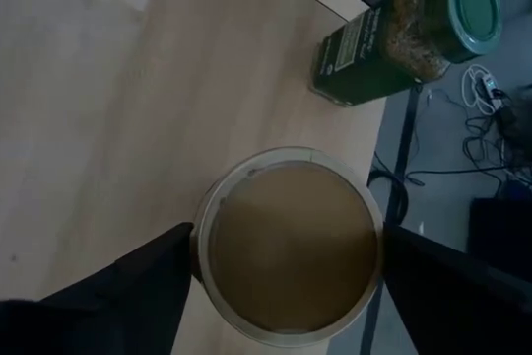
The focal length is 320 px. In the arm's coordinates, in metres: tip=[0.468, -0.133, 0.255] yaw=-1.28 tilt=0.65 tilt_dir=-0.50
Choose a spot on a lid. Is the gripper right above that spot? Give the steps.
Lid: pixel (463, 21)
Spot straight below the gripper: (286, 233)
Error right in the picture ≈ 0.091 m
Error up in the picture ≈ 0.095 m
Picture right, in the arm's axes = (cos(yaw), sin(yaw)) = (cos(-1.28), sin(-1.28)) = (0.287, -0.958)
Picture up, in the arm's axes = (-sin(yaw), cos(yaw)) = (0.958, 0.287)
Move = error right × picture right + error up × picture up = 0.091 × (0.287, -0.958) + 0.095 × (0.958, 0.287) = (0.117, -0.060) m
New position = tip + move = (0.468, -0.133) + (0.117, -0.060) = (0.585, -0.193) m
Length of the move = √(0.117² + (-0.060)²) = 0.131 m
Lined up (within 0.02 m)? 0.131 ≥ 0.02, so no
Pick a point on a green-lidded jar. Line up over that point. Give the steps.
Green-lidded jar: pixel (393, 49)
Spot straight below the gripper: (286, 233)
Error right in the picture ≈ 0.082 m
Error up in the picture ≈ 0.092 m
Picture right, in the arm's axes = (cos(yaw), sin(yaw)) = (cos(-1.28), sin(-1.28)) = (0.287, -0.958)
Picture up, in the arm's axes = (-sin(yaw), cos(yaw)) = (0.958, 0.287)
Move = error right × picture right + error up × picture up = 0.082 × (0.287, -0.958) + 0.092 × (0.958, 0.287) = (0.112, -0.052) m
New position = tip + move = (0.468, -0.133) + (0.112, -0.052) = (0.580, -0.185) m
Length of the move = √(0.112² + (-0.052)²) = 0.123 m
Already lined up (within 0.02 m)? 0.123 ≥ 0.02, so no
